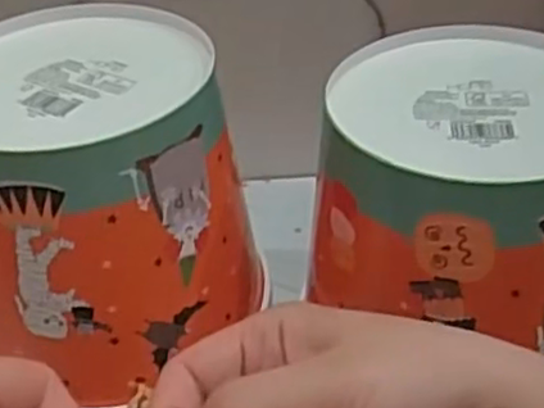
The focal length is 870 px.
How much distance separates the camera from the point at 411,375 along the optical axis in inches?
11.07

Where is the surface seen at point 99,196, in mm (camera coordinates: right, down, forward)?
(-69, -3, 344)

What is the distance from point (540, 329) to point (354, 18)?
254 millimetres

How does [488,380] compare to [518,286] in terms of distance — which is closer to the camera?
[488,380]

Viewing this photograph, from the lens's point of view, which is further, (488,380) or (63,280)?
(63,280)

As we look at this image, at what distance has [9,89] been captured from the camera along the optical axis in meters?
0.385

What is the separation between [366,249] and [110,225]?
0.350 ft

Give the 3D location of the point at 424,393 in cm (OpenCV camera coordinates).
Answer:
(4.9, 6.1, 28.1)

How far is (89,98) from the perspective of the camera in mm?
379

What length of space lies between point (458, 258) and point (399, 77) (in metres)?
0.101

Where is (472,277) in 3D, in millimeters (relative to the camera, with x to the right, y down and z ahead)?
(79, 29, 345)

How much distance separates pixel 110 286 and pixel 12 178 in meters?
0.063

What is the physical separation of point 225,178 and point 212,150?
1.7 centimetres

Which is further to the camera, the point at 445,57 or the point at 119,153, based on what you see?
the point at 445,57

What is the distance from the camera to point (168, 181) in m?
0.357

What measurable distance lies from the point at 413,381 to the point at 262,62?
0.311 m

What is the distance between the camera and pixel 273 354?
0.310 m

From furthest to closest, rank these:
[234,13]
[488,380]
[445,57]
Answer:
1. [234,13]
2. [445,57]
3. [488,380]

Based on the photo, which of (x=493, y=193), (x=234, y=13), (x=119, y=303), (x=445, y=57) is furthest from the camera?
(x=234, y=13)

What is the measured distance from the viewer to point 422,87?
39.8 centimetres

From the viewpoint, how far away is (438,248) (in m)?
0.342

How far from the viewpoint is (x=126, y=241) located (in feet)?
1.173

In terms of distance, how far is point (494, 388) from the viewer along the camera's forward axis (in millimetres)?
286
